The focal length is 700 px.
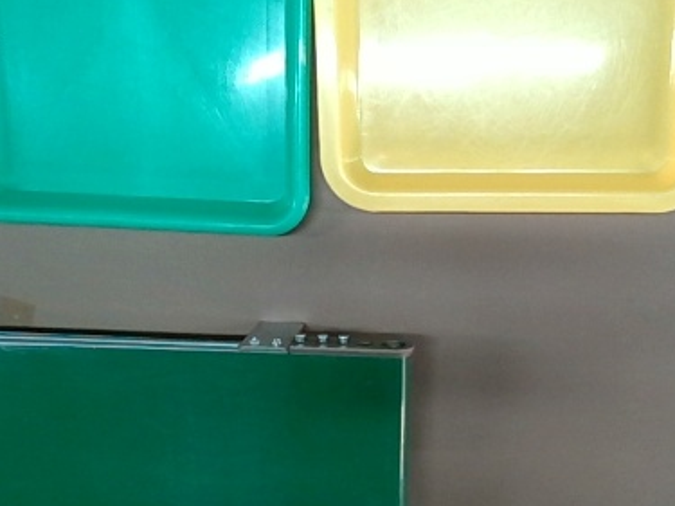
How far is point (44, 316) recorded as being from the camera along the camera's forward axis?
559mm

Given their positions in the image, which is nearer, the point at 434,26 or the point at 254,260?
the point at 434,26

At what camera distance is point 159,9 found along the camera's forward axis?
0.507 metres

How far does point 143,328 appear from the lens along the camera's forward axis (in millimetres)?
549

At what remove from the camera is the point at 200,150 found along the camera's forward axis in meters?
0.518

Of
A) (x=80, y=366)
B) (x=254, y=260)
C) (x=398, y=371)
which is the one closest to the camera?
(x=398, y=371)

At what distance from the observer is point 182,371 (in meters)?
0.476

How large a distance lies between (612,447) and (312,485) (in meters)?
0.231

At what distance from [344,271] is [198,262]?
0.108 m

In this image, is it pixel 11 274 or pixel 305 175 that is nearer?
pixel 305 175

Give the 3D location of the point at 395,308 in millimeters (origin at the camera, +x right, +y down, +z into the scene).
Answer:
(43, 42, 515)

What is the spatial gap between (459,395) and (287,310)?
0.145m

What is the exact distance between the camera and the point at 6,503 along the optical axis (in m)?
0.510

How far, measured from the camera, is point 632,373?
49.3cm

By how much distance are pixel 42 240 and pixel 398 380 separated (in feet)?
0.947

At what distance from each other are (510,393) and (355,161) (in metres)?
0.207

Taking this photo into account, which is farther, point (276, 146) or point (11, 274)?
point (11, 274)

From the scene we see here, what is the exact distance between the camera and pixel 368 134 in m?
0.498

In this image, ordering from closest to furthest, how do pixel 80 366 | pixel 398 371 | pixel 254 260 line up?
1. pixel 398 371
2. pixel 80 366
3. pixel 254 260

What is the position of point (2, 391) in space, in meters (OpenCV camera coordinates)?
(-0.225, 0.095, 0.497)

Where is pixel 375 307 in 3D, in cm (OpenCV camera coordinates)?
(2.9, 4.0, 51.7)

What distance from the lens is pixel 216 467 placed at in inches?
19.05
